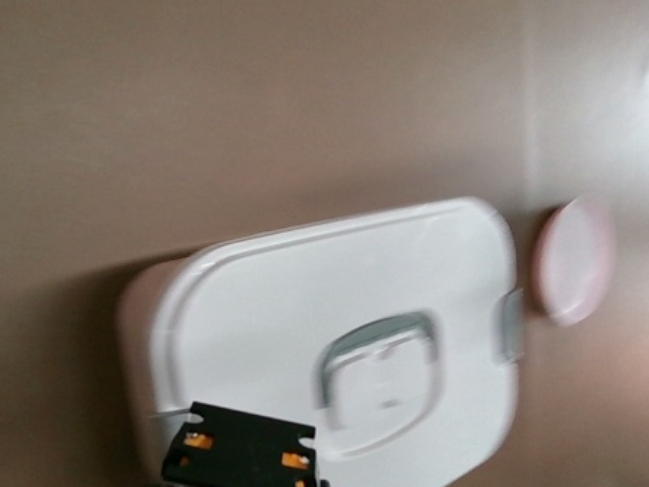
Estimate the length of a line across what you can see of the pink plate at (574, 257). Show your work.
Physical size: about 18.2 cm
Edge pixels: (573, 201), (573, 324)
Size in pixels = 324 - 201 = 123 px
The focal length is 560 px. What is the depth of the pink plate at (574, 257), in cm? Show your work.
Depth = focal length * physical size / size in pixels = 560 * 18.2 / 123 = 82.9 cm
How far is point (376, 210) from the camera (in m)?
0.598
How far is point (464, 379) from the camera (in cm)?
46.6
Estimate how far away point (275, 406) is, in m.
0.359
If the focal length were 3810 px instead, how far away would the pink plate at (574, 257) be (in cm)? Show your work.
Depth = focal length * physical size / size in pixels = 3810 * 18.2 / 123 = 563.8 cm
